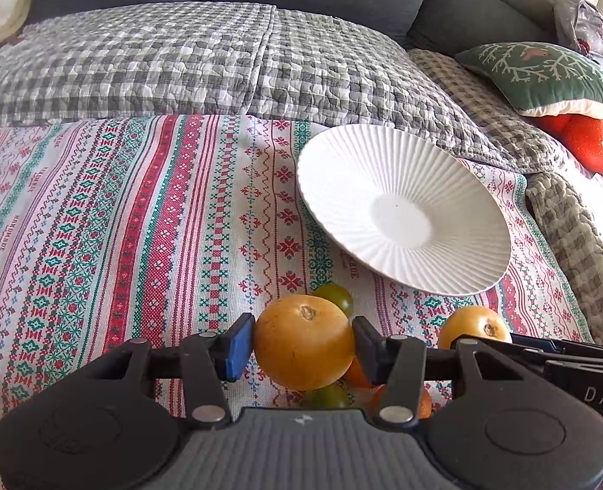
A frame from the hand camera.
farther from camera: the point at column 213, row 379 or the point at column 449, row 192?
the point at column 449, row 192

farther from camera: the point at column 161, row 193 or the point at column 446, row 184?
the point at column 446, row 184

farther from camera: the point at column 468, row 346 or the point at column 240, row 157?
the point at column 240, row 157

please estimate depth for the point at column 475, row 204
29.5 cm

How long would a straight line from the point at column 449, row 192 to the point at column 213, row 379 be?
30.9 cm

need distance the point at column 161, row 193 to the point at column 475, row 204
30.4 cm

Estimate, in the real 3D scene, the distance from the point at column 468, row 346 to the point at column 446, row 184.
26.3 cm

